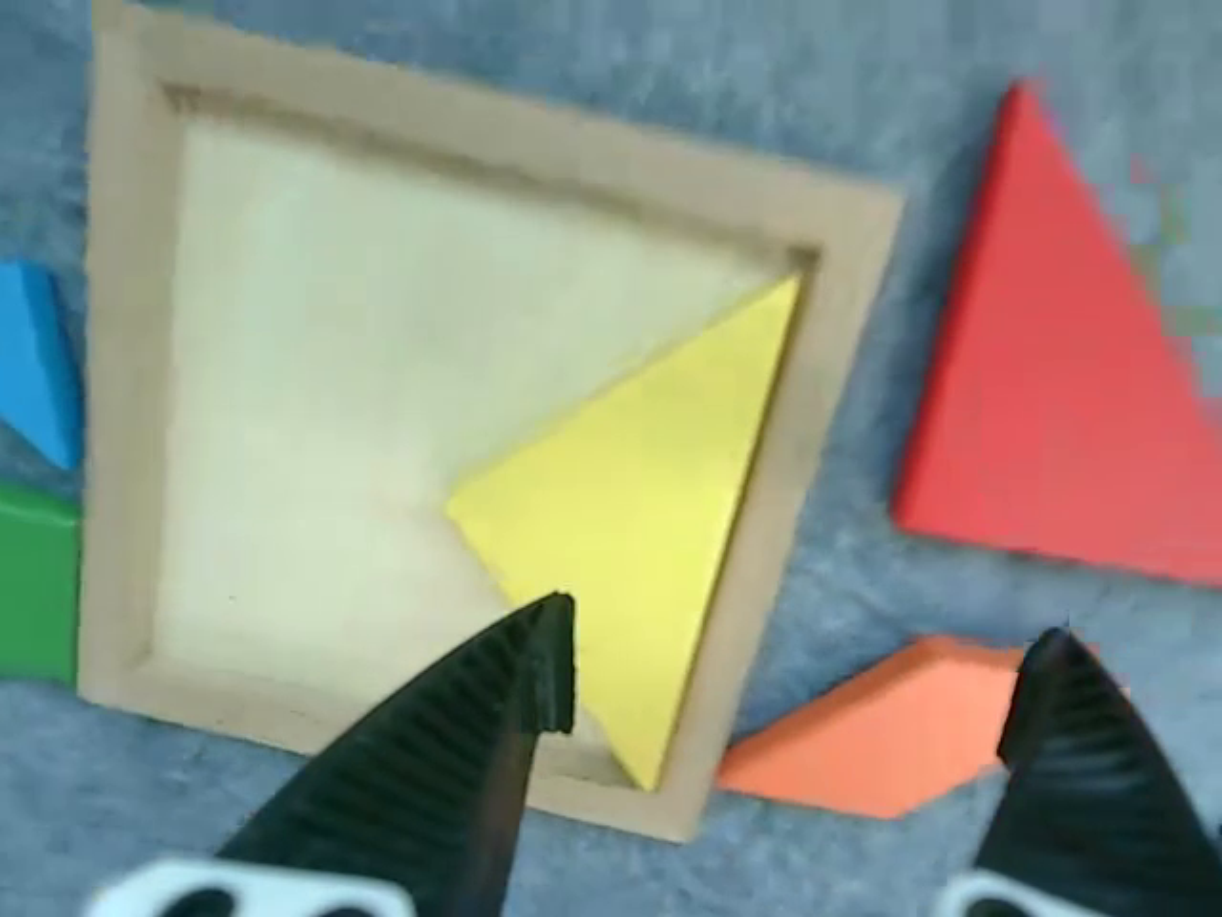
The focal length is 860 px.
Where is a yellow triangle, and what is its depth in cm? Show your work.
Location: (613, 511)
Endpoints: (494, 468), (728, 536)
Size in pixels = sqrt((728 - 494)^2 + (536 - 468)^2) = 244 px
Actual size ≈ 4.1 cm
Distance = focal length * actual size / size in pixels = 860 * 4.1 / 244 = 14.5 cm
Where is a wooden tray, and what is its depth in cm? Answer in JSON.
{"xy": [329, 230], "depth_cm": 13.9}
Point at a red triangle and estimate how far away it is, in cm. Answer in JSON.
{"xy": [1066, 440], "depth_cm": 13.6}
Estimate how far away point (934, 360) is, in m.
0.14
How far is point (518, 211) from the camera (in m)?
0.13
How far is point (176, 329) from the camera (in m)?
0.14
